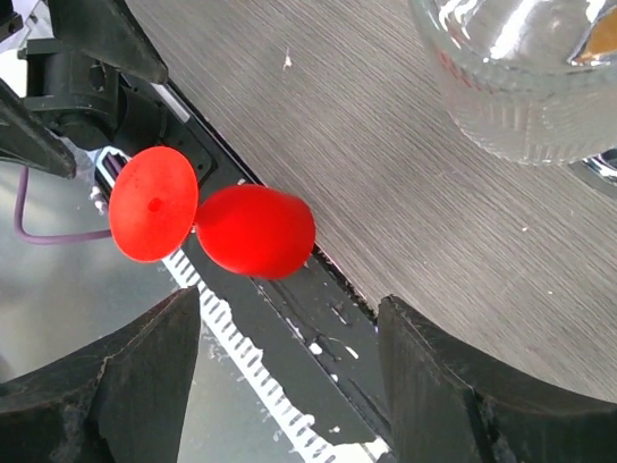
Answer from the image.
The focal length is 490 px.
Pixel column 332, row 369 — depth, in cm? 41.9
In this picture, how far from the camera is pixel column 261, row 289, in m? 0.461
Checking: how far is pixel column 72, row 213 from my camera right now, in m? 0.590
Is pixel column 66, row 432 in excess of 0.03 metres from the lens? Yes.
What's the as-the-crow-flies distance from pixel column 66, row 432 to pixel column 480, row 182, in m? 0.372
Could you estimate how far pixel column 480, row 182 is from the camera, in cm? 39.0
